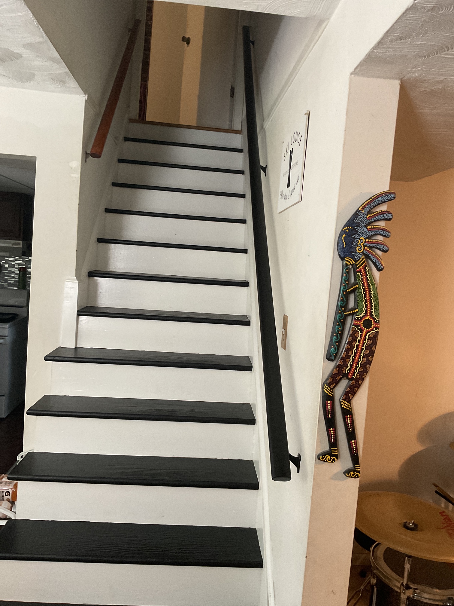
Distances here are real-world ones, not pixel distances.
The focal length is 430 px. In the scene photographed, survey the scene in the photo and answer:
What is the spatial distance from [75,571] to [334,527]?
1033 millimetres

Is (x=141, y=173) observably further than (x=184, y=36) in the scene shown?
No

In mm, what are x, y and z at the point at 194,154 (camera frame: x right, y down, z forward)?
(-245, -1114, 3229)

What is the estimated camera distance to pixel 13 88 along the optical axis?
2090mm

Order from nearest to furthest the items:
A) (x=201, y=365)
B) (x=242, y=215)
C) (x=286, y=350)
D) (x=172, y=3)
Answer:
(x=286, y=350)
(x=201, y=365)
(x=242, y=215)
(x=172, y=3)

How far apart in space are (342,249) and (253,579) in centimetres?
133

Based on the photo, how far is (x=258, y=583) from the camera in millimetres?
1662

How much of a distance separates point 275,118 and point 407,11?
138cm

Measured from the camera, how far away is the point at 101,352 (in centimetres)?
213

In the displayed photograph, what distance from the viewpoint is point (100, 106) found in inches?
95.9

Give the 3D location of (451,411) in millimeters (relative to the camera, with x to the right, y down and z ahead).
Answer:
(1330, 639, 2541)

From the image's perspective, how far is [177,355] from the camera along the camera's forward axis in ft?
7.18

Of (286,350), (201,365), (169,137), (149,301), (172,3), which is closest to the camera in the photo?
(286,350)

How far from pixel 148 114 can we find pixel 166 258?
10.4 ft

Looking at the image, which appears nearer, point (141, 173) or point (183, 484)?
point (183, 484)

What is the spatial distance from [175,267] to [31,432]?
1195 mm

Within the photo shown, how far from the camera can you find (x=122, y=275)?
7.88 feet

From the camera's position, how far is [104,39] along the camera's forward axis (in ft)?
8.17

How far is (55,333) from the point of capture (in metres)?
2.22

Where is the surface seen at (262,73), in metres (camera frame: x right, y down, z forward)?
(0.24, -1.52, 2.85)

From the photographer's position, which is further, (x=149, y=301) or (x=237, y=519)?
(x=149, y=301)

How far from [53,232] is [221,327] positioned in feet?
3.23

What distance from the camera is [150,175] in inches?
119
